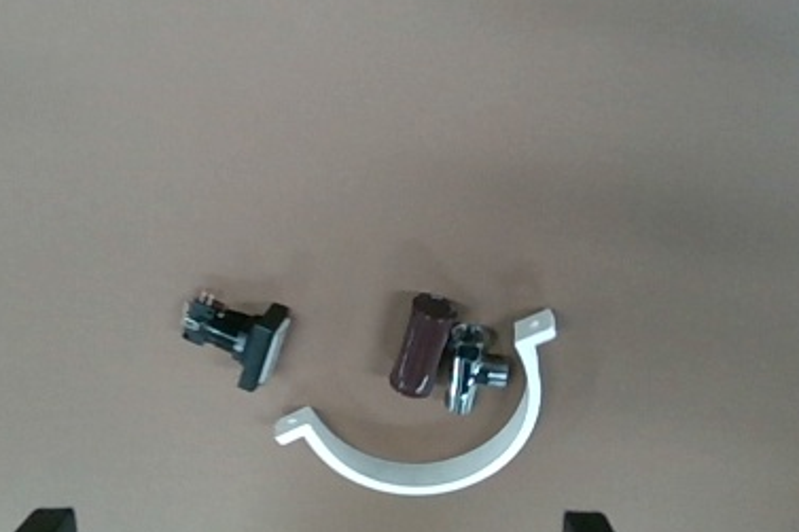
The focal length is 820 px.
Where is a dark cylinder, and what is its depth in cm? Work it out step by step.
Pixel: (433, 312)
Edges: (405, 396), (438, 297)
Size in pixels = √((438 − 405)² + (396 − 297)²) = 104 px
Actual size ≈ 6.7 cm
Depth = focal length × actual size / size in pixels = 820 × 6.7 / 104 = 52.8 cm
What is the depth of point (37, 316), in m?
0.545
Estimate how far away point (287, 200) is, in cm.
49.9
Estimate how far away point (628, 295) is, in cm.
51.1
